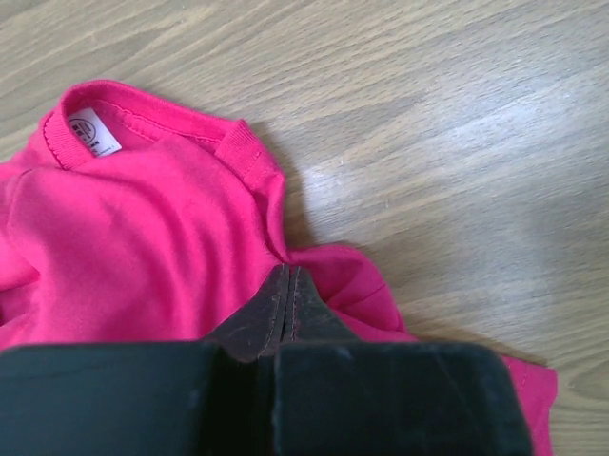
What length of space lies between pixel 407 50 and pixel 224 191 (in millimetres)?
97

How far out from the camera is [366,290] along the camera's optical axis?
0.508 feet

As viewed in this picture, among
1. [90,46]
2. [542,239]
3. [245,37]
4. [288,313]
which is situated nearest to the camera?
[288,313]

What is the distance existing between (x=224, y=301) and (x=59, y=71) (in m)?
0.16

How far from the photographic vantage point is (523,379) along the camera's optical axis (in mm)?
148

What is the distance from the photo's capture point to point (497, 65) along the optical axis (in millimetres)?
146

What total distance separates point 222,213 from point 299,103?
6.1cm

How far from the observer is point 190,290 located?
0.521ft

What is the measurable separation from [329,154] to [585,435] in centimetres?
16.1

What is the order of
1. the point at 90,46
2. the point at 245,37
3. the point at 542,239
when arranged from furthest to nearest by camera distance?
the point at 90,46 → the point at 245,37 → the point at 542,239

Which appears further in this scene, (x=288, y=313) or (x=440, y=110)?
(x=440, y=110)

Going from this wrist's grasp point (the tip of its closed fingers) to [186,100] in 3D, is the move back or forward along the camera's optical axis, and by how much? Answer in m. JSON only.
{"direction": "forward", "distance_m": 0.032}

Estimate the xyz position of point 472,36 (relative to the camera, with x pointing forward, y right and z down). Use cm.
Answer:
(14.7, 6.6, -7.9)

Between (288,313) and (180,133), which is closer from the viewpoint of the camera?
(288,313)

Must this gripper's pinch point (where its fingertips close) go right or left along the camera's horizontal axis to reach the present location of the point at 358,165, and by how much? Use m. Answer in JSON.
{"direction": "right", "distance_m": 0.028}

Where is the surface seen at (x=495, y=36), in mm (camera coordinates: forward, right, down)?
(145, 74, -77)

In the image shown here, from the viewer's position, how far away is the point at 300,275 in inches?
5.16

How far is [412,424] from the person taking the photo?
30mm

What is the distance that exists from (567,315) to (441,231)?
6.1 cm

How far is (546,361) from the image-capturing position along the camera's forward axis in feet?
0.51

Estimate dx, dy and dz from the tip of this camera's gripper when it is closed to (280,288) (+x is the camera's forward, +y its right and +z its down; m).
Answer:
(-0.033, -0.003, 0.001)

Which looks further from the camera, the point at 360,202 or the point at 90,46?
the point at 90,46

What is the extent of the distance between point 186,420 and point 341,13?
0.17 m

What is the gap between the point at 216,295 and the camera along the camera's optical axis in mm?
161

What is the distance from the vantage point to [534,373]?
0.15 meters

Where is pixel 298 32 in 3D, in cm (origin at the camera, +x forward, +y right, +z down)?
(16.4, -0.4, -8.9)

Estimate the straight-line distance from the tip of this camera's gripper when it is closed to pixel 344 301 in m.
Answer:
0.03
